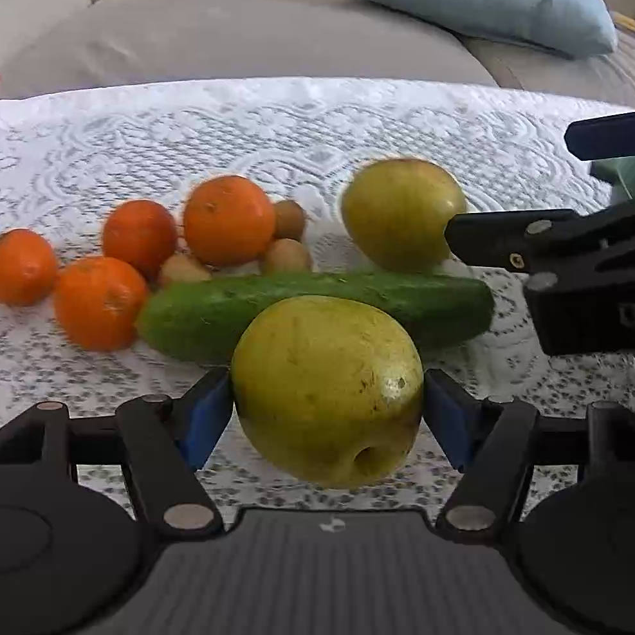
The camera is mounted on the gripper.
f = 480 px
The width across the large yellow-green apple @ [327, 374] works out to 5.3 cm.
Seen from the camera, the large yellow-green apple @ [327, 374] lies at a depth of 12.2 cm.
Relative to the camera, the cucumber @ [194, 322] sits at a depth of 19.2 cm.
